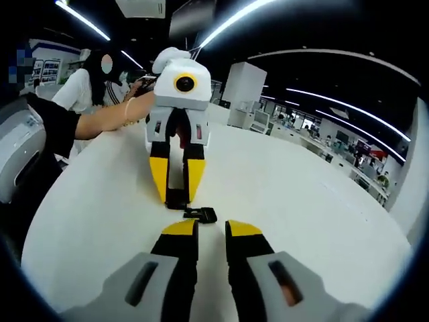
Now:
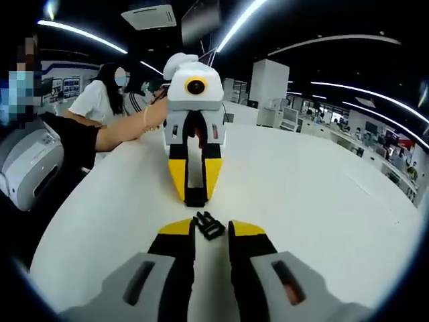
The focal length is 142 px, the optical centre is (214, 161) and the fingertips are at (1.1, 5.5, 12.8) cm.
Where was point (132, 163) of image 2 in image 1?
[111, 157]
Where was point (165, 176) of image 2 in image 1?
[144, 175]
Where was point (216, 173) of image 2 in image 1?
[199, 175]
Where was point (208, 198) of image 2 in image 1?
[189, 200]
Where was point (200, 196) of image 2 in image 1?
[181, 198]
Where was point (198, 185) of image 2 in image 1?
[178, 186]
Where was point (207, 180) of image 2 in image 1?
[189, 182]
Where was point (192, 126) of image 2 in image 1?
[176, 124]
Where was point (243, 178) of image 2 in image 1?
[225, 179]
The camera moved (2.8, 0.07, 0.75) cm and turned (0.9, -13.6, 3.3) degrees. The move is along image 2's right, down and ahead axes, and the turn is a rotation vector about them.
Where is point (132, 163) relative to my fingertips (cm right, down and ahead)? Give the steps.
Same point in image 1: (111, 157)
Lens distortion: too large to triangulate
Depth: about 24.6 cm
Right of the camera: about -16.0 cm
Down from the camera: about 0.4 cm
Offset = (right, down, depth) - fingertips = (-16.0, 0.4, 24.6) - (1.1, 5.5, 12.8) = (-17.1, -5.1, 11.8) cm
Between the fingers? no
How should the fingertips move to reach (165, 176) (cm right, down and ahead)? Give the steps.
Same point in image 1: (144, 175)
Lens distortion: too large to triangulate
Depth: about 22.9 cm
Right of the camera: about -8.2 cm
Down from the camera: about 2.6 cm
Offset = (right, down, depth) - fingertips = (-8.2, 2.6, 22.9) - (1.1, 5.5, 12.8) = (-9.3, -2.9, 10.1) cm
Between the fingers? no
